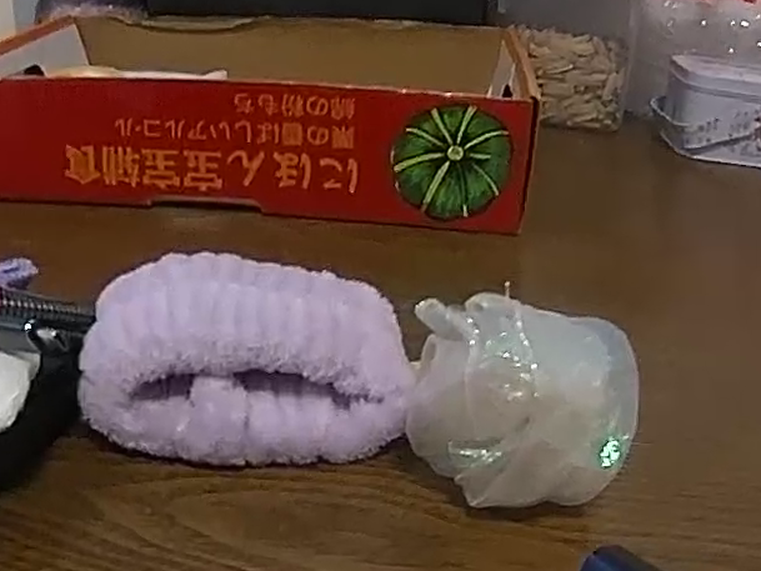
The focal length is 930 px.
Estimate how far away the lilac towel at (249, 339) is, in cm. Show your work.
Physical size ≈ 6.4 cm
Edge pixels: (237, 466), (258, 261)
Size in pixels = √((258 − 237)² + (466 − 261)²) = 206 px
Distance = focal length × physical size ÷ size in pixels = 930 × 6.4 ÷ 206 = 28.9 cm
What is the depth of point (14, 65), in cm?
57.1
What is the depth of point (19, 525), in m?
0.257
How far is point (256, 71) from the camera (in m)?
0.662
